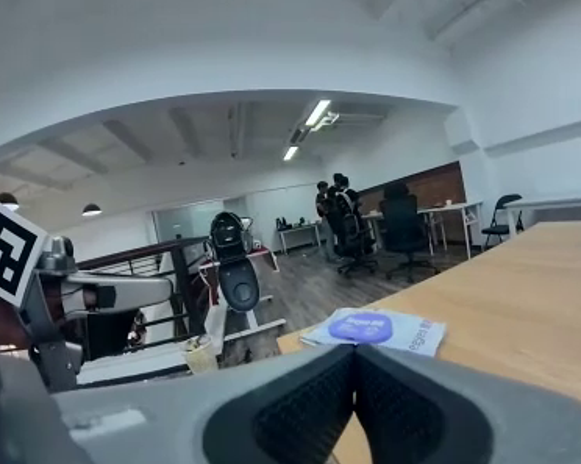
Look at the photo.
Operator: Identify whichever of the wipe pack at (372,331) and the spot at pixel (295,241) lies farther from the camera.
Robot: Farther: the spot at pixel (295,241)
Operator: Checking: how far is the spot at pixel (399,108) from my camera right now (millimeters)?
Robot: I'd estimate 3924 mm.
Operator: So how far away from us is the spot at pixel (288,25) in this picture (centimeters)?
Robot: Approximately 198.5 cm.
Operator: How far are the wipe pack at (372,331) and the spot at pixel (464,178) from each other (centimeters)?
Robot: The distance is about 357.0 cm.
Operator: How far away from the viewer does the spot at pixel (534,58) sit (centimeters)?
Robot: It's 132.7 cm away.
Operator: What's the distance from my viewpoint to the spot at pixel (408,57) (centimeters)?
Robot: Depth: 227.3 cm.
